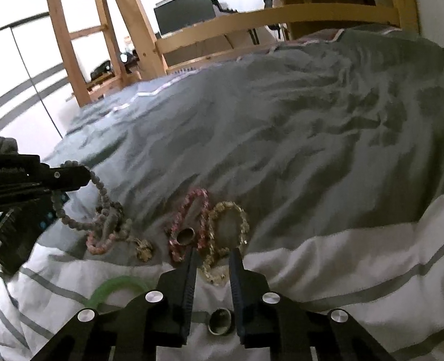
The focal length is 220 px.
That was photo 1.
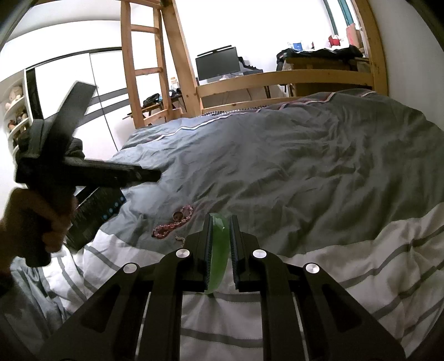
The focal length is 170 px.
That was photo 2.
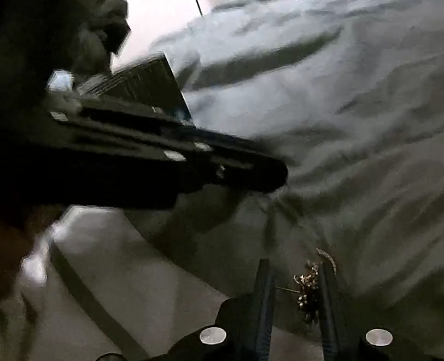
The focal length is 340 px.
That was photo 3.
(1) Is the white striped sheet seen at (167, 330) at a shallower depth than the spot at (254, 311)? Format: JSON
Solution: {"result": false}
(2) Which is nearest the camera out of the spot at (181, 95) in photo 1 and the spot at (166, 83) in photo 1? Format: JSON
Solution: {"result": "spot at (181, 95) in photo 1"}
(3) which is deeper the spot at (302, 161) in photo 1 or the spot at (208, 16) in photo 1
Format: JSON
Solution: {"result": "spot at (208, 16) in photo 1"}
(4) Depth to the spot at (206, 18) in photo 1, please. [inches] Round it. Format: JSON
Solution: {"result_in": 59}
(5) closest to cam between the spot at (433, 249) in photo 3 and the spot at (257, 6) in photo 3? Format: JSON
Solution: {"result": "spot at (433, 249) in photo 3"}
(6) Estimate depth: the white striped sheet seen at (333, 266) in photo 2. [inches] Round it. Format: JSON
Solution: {"result_in": 5}
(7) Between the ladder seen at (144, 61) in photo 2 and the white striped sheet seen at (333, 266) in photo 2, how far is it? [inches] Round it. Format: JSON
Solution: {"result_in": 117}
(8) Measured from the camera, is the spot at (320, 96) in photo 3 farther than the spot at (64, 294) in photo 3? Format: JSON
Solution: {"result": true}
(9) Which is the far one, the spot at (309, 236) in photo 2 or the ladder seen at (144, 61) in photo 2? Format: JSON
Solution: {"result": "ladder seen at (144, 61) in photo 2"}
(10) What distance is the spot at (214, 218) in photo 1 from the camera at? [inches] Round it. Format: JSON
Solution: {"result_in": 8}
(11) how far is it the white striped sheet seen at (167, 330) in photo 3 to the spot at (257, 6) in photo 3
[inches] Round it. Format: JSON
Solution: {"result_in": 21}
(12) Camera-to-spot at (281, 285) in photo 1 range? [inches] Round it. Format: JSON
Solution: {"result_in": 5}
